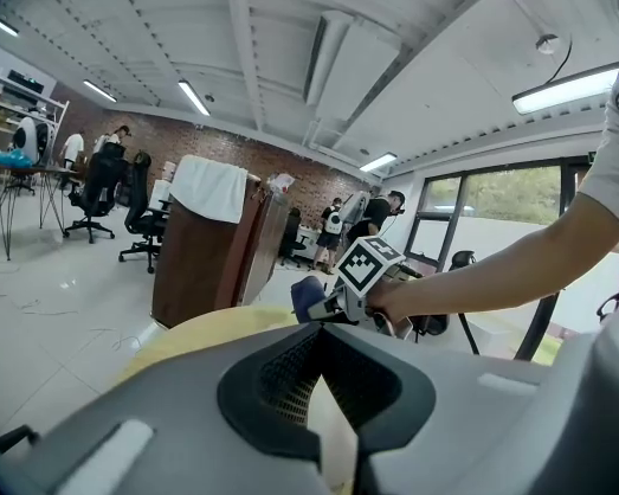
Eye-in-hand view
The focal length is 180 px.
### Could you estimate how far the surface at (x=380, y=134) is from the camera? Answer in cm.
Approx. 274 cm.

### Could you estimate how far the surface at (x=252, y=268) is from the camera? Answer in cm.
Approx. 109 cm.

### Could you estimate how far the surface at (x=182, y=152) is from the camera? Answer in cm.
Approx. 340 cm.

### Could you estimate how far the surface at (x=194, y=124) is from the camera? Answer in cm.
Approx. 336 cm.

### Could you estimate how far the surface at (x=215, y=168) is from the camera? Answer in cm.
Approx. 66 cm.

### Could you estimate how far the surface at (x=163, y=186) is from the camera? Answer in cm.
Approx. 305 cm.

